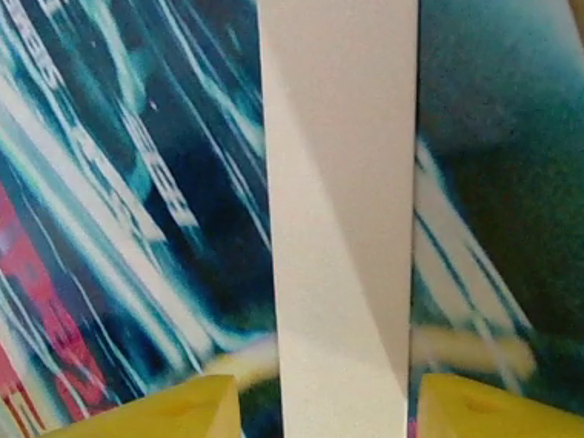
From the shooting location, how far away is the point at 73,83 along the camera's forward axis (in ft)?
0.378

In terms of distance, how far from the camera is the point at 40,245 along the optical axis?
145 mm

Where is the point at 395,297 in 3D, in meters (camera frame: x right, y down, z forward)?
(0.016, 0.012, 0.092)

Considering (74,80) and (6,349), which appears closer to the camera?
(74,80)

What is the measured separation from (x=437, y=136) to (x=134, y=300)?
3.10 inches

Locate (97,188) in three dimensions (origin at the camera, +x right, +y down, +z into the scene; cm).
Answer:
(-3.9, -0.6, 12.4)

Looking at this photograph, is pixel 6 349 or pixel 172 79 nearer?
pixel 172 79

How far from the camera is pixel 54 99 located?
12.0cm

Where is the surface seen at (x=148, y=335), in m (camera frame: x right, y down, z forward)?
(-0.031, 0.025, 0.133)

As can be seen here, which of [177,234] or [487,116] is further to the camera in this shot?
[177,234]

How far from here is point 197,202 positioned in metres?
0.109

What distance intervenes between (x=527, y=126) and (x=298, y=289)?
0.047 m

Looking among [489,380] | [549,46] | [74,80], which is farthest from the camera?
[74,80]

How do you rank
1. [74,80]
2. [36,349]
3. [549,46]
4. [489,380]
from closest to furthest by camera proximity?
1. [549,46]
2. [489,380]
3. [74,80]
4. [36,349]

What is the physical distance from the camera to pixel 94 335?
14.5 cm

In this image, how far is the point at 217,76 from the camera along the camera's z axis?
0.096 meters

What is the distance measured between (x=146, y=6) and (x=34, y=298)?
0.293 ft

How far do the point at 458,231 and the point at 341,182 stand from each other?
0.061ft

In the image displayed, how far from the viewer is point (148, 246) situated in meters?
0.122

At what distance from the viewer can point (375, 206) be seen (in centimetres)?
8.8

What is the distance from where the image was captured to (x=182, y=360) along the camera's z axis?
12.9cm

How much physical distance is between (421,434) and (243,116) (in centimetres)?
5.6

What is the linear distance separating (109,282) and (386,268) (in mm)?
69
